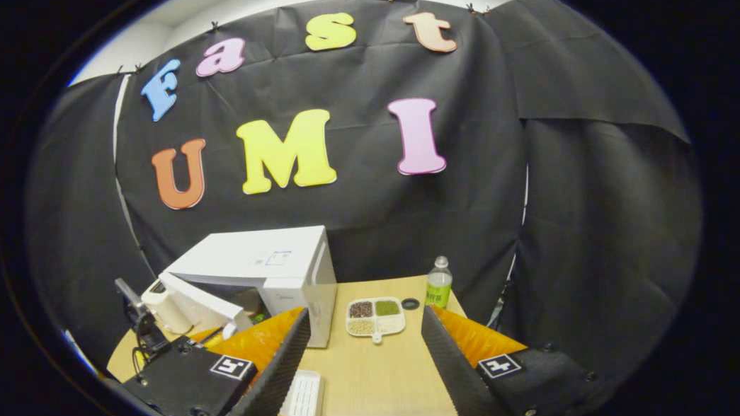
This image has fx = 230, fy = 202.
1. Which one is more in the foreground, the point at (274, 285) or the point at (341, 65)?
The point at (274, 285).
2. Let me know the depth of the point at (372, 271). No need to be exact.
0.88 metres.
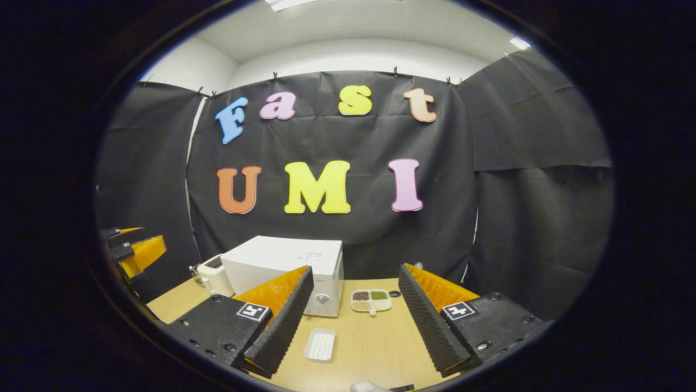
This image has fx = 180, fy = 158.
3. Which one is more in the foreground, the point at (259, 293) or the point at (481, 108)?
The point at (259, 293).
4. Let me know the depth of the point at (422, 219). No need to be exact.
0.88 metres.
